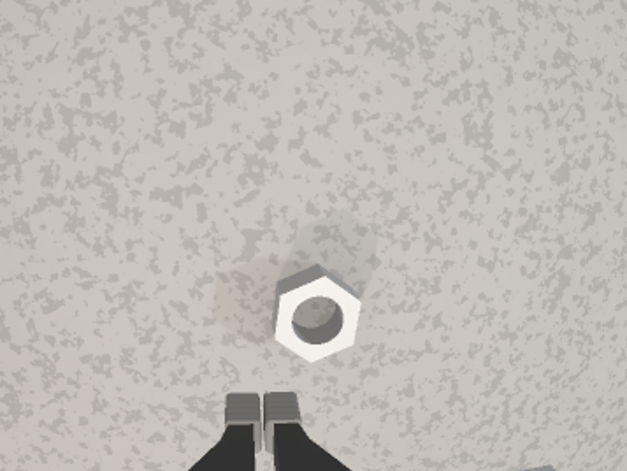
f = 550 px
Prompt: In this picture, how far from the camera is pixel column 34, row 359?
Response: 26.3 cm

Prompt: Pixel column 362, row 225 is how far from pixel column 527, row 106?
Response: 10.8 cm

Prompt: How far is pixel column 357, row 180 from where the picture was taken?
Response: 26.6 cm

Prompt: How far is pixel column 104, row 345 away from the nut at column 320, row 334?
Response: 11.1 cm

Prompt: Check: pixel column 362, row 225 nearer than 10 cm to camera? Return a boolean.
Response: false

